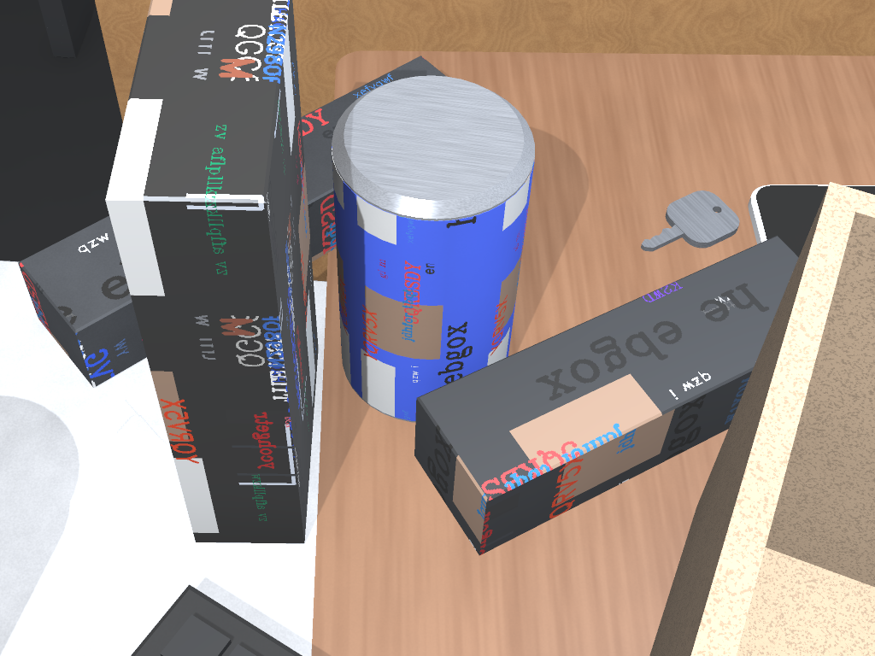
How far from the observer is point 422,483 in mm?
449

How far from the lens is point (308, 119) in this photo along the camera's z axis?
515 millimetres

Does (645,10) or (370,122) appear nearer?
(370,122)

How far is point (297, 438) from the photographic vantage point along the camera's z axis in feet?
1.296

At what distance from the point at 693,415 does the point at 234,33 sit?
0.216m

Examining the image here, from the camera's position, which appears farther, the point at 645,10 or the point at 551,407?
the point at 645,10

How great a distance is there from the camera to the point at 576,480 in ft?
1.398

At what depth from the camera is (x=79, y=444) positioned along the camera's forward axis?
45.5 cm

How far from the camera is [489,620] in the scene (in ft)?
1.366

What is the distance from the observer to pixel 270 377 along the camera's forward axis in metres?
0.350

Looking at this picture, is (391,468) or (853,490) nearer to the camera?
(853,490)

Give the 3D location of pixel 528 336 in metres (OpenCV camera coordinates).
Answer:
(0.037, 0.004, 0.493)

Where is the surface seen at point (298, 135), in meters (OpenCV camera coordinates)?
(-0.044, -0.061, 0.379)

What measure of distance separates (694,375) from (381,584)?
0.134 metres

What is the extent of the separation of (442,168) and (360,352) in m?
0.092

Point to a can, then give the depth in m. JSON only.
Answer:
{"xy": [427, 235], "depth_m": 0.376}

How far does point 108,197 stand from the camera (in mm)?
292

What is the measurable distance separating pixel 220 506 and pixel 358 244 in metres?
0.102
